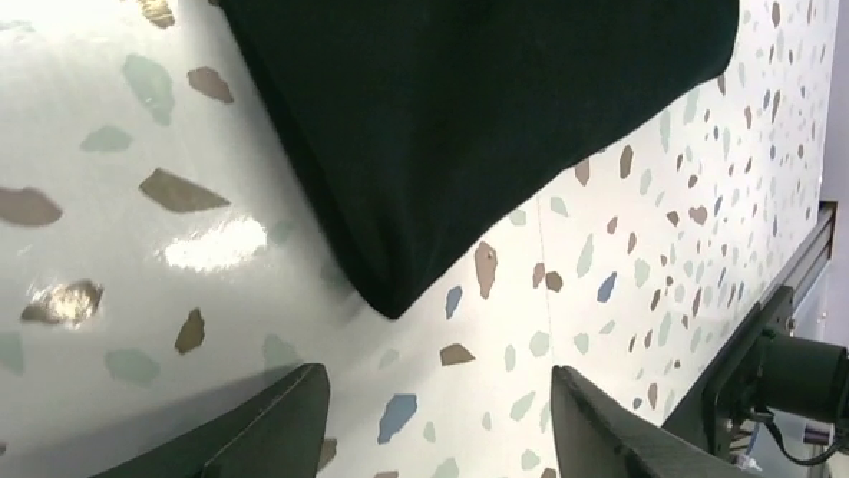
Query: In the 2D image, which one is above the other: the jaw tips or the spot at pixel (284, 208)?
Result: the spot at pixel (284, 208)
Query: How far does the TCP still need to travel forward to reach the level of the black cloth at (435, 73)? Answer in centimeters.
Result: 7.1
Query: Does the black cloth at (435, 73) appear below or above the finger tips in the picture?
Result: above
